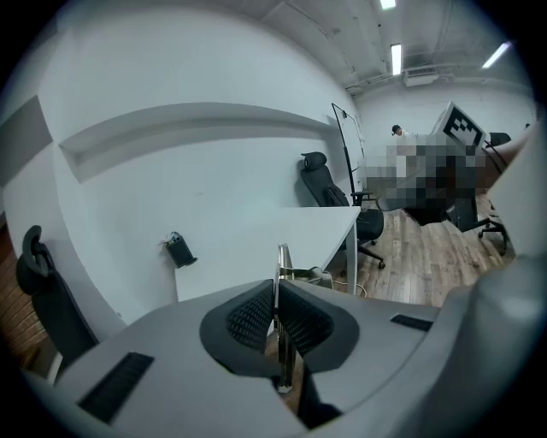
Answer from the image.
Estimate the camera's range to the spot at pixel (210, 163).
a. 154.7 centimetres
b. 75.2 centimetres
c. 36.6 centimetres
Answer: b. 75.2 centimetres
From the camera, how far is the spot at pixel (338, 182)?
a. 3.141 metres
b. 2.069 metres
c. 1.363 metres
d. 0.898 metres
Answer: b. 2.069 metres
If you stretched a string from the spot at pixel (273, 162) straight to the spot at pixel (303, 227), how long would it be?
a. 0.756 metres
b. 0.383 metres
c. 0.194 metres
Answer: a. 0.756 metres
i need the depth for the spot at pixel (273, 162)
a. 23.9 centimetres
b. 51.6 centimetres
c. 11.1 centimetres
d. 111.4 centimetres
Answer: d. 111.4 centimetres
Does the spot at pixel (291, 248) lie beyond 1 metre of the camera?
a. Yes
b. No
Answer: b. No
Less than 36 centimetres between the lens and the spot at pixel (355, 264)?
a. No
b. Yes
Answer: a. No
